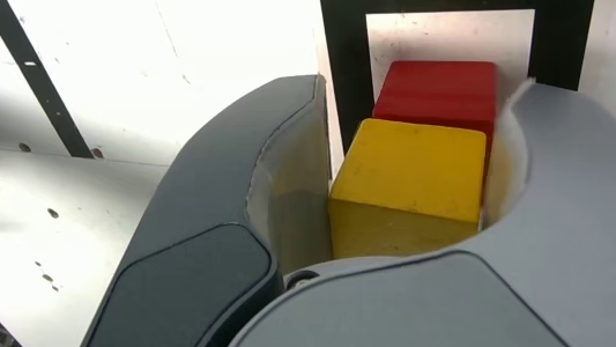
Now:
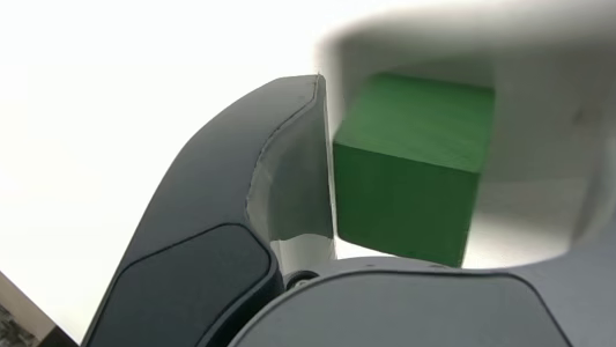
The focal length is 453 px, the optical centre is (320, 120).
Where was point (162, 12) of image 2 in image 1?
out of view
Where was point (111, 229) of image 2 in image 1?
out of view
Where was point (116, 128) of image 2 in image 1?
out of view
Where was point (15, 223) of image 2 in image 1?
out of view
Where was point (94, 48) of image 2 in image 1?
out of view
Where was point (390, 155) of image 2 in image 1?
moved
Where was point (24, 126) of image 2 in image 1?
out of view
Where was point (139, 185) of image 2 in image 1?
out of view
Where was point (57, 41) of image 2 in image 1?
out of view
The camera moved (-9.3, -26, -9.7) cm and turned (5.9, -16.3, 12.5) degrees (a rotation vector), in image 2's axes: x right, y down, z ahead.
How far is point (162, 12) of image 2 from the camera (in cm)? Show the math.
Match in image 1: out of view, so can't triangulate
Depth ~ 17.4 cm
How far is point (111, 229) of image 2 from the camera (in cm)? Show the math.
Match in image 1: out of view, so can't triangulate
Depth ~ 30.5 cm
